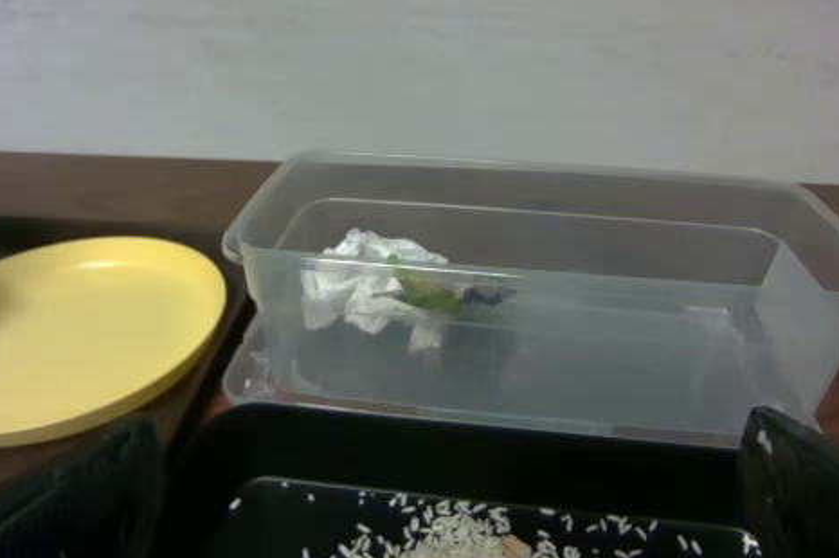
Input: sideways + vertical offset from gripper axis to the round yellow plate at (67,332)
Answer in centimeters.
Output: The gripper should go 23.5 cm to the left and 12.7 cm down.
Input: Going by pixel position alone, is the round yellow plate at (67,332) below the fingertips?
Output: No.
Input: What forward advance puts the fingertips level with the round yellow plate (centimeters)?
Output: Approximately 23.5 cm.
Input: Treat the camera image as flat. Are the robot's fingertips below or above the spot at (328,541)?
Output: In the camera image, the robot's fingertips are above the spot at (328,541).
